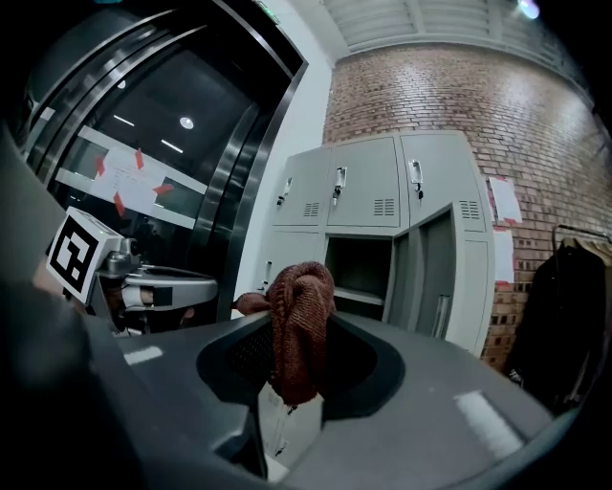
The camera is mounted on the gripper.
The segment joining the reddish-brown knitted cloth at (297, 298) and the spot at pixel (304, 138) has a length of 125.5 centimeters.
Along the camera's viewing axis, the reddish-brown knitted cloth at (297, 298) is 7.7 centimeters out.
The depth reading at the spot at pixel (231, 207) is 61.9 centimeters.
